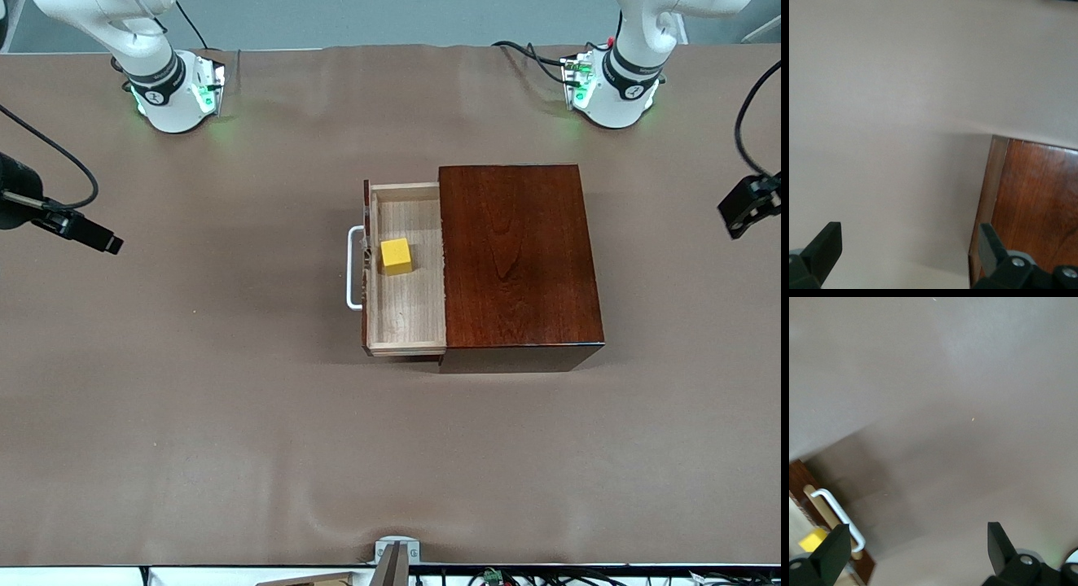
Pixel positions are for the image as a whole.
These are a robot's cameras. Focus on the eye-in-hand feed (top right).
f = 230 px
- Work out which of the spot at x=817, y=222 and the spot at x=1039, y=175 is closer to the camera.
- The spot at x=1039, y=175
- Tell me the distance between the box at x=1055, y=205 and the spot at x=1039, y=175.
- About 60 millimeters
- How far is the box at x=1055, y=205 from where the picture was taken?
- About 411 millimeters
